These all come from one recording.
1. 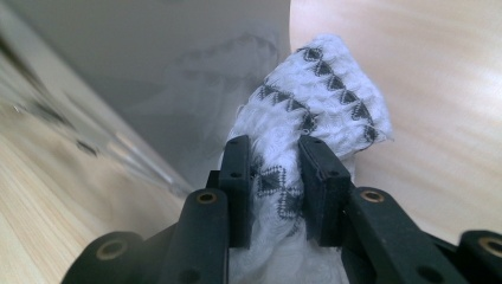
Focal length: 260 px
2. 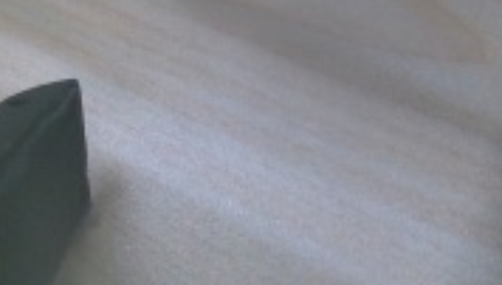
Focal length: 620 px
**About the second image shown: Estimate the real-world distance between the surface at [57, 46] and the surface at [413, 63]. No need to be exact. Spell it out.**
Seven centimetres

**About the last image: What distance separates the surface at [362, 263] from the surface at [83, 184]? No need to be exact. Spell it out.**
Five centimetres

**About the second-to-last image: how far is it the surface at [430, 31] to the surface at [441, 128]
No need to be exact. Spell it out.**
Nine centimetres

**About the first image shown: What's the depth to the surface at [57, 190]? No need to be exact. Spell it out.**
Eighteen centimetres

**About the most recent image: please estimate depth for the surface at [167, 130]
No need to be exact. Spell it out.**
Eleven centimetres

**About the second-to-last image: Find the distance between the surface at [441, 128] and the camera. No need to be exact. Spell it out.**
Seventeen centimetres

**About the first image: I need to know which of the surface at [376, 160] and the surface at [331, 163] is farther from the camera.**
The surface at [376, 160]

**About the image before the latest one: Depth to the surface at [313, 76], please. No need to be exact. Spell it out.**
Ten centimetres

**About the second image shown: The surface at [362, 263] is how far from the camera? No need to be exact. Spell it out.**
Ten centimetres

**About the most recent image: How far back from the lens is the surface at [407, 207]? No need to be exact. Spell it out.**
Ten centimetres

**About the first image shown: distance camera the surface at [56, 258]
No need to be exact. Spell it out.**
Sixteen centimetres

